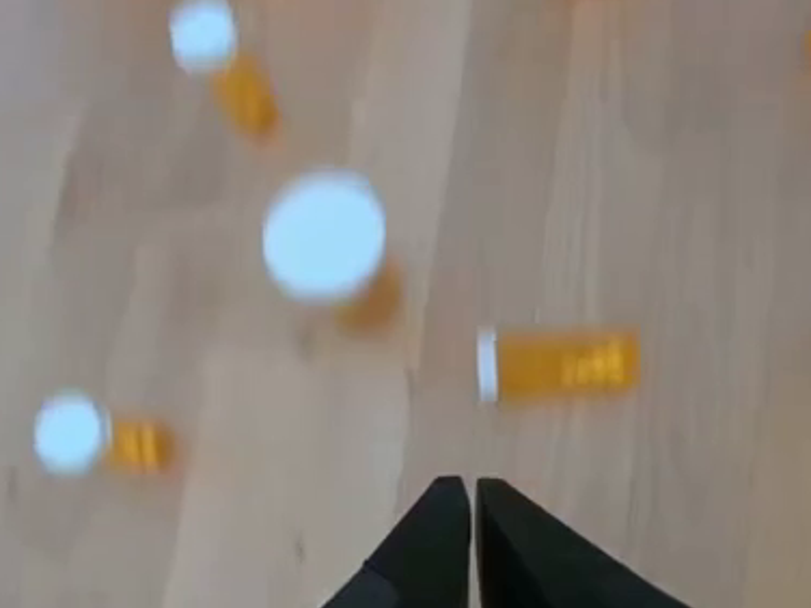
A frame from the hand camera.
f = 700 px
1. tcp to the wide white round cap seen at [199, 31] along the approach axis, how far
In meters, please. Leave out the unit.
0.206
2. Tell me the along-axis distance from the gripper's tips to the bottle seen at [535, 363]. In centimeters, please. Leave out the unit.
17.7
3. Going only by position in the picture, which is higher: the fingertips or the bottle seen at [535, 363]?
the bottle seen at [535, 363]
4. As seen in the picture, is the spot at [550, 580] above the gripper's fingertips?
no
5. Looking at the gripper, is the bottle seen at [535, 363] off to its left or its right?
right
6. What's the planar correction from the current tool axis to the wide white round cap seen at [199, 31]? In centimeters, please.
9.3 to the left; 9.5 up
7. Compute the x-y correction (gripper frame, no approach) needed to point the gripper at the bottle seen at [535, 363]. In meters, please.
0.041 to the right; 0.032 down
